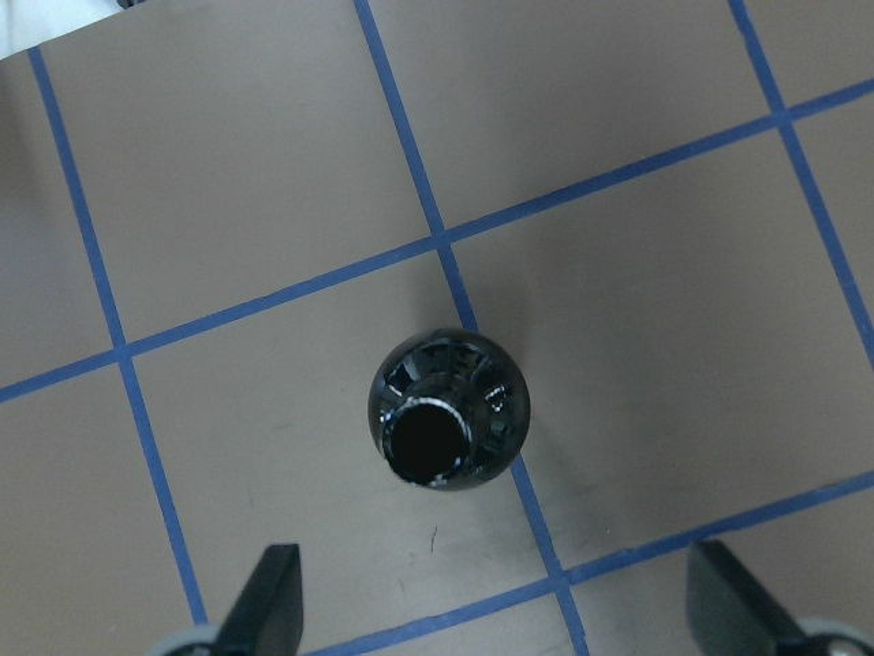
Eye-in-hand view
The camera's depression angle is 84°.
